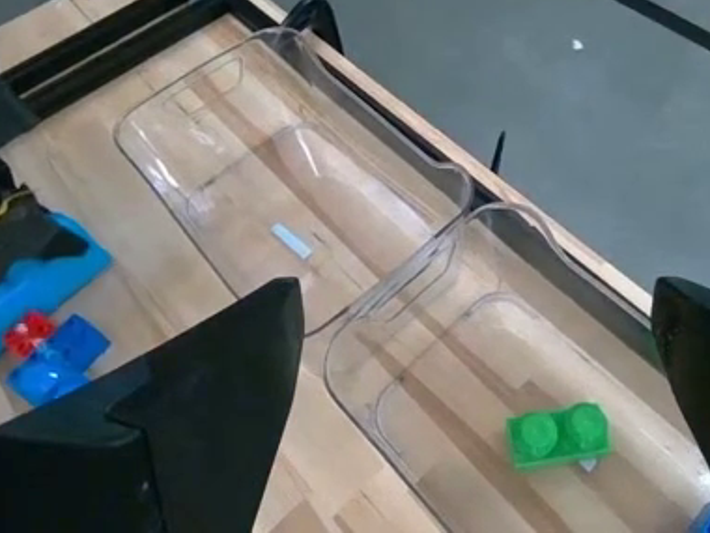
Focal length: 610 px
Q: How big is the green block at column 555, row 436 along its longest side (inches)?
A: 2.5
